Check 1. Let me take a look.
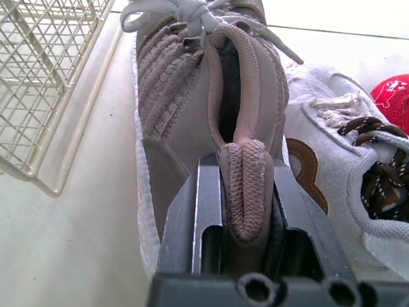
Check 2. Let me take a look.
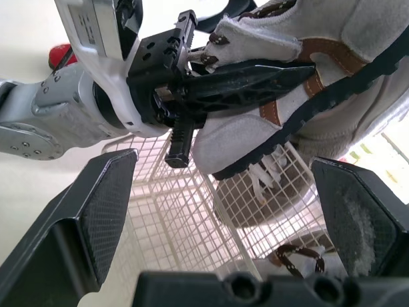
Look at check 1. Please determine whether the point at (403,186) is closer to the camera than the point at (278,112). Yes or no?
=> No.
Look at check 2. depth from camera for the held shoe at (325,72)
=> 126 mm.
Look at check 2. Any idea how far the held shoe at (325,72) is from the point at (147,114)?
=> 102 mm.
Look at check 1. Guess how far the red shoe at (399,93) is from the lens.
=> 164 mm.
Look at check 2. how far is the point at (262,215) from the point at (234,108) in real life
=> 172 mm.
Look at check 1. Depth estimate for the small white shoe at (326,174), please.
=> 141 mm.
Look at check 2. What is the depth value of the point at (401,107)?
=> 197 mm.
